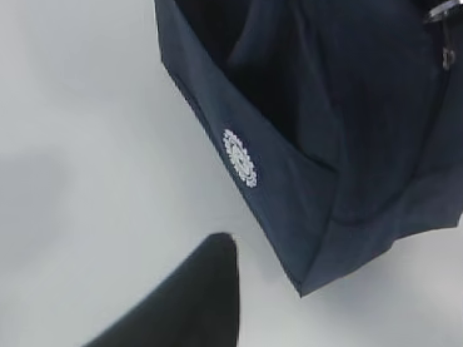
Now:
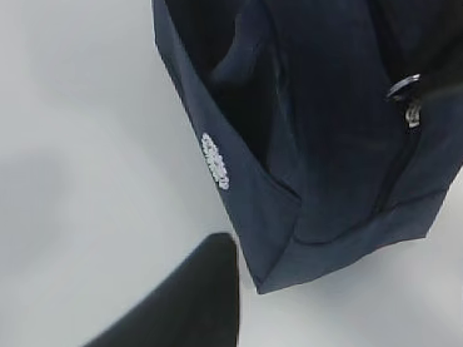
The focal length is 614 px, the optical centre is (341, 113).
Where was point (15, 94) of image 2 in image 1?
[11, 93]
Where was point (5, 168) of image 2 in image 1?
[1, 167]
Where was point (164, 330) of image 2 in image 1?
on the gripper
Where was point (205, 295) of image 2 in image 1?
on the gripper
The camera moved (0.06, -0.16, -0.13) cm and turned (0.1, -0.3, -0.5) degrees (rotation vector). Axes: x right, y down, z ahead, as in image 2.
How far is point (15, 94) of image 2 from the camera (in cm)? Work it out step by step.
Match in image 1: (11, 93)
Lens distortion: small
With the camera's turn undone = (11, 93) rotated by (-0.1, 0.3, 0.5) degrees = (15, 91)
Shift in y = 91 − 94 = -3 px, too small to triangulate
Estimated depth ≈ 42.8 cm
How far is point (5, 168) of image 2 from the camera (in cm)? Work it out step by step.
Match in image 1: (1, 167)
Lens distortion: small
With the camera's turn undone = (1, 167) rotated by (-0.1, 0.3, 0.5) degrees = (5, 165)
Shift in y = 165 − 168 = -3 px, too small to triangulate
Estimated depth ≈ 40.0 cm
